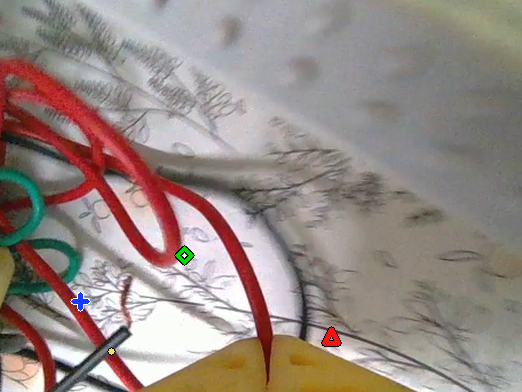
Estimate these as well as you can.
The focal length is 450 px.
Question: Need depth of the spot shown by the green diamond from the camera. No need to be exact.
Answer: 5 inches

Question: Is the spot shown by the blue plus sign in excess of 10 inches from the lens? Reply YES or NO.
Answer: NO

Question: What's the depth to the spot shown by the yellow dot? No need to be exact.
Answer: 5 inches

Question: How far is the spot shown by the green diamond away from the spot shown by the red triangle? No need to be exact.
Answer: 2 inches

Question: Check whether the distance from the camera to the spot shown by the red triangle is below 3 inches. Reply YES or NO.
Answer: NO

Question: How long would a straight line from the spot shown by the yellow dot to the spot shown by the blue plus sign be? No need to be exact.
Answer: 1 inch

